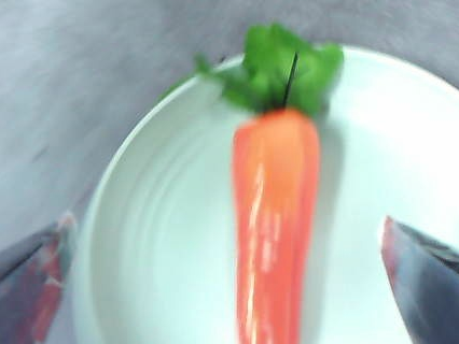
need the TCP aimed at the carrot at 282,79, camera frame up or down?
Up.
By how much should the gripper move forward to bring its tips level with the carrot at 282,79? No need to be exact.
97 mm.
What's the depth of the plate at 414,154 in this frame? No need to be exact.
225 mm.
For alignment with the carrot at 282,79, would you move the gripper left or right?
Right.
